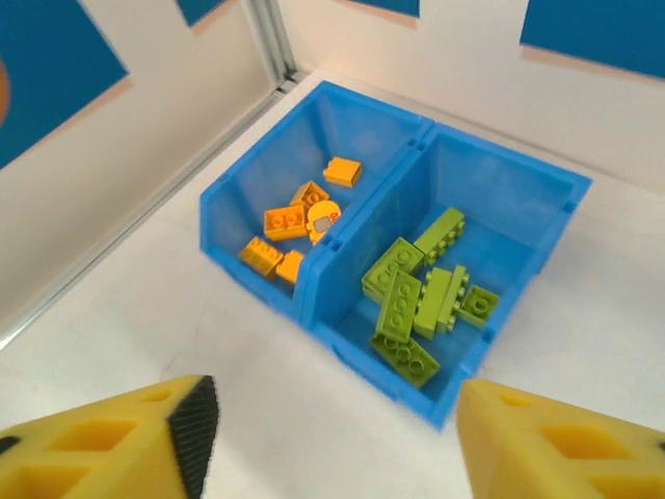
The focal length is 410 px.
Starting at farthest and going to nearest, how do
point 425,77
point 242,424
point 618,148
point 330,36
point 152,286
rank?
1. point 330,36
2. point 425,77
3. point 152,286
4. point 618,148
5. point 242,424

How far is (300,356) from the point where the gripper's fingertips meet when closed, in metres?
0.344

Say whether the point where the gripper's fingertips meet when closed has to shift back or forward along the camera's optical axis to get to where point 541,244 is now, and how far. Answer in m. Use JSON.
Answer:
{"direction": "forward", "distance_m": 0.232}

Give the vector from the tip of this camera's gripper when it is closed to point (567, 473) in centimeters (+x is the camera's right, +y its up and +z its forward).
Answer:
(3.1, 0.3, -3.9)

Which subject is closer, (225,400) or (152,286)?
(225,400)

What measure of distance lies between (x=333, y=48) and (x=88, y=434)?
649mm

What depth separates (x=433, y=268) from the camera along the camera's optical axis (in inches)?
17.51

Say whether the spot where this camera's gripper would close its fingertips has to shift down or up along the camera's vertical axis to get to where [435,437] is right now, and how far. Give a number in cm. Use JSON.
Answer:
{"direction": "down", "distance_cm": 13.5}

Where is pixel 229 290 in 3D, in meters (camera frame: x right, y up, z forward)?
(-0.120, -0.049, 0.484)

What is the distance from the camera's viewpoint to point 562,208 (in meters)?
0.339

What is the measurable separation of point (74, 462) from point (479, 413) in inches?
2.77

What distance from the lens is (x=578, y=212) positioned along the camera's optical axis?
456 mm

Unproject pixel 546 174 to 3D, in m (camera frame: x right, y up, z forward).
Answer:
(0.190, 0.067, 0.358)

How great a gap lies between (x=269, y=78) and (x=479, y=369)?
0.594 meters

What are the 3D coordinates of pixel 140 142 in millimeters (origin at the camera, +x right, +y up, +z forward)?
(-281, 158, 602)

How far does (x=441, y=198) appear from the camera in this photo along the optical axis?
0.474 metres

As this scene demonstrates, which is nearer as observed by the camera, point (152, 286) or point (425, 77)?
point (152, 286)

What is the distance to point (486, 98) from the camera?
50.8cm

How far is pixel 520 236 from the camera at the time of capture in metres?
0.437

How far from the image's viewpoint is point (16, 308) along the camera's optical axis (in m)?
0.568

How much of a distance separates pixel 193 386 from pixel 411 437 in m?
0.336

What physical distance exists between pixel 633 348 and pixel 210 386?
423 millimetres

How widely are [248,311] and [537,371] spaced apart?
0.302 m

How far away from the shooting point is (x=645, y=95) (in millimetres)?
387

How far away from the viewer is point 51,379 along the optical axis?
46.4 cm

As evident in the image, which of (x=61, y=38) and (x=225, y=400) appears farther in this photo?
(x=61, y=38)

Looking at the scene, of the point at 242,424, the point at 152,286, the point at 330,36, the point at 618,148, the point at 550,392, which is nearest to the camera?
the point at 550,392
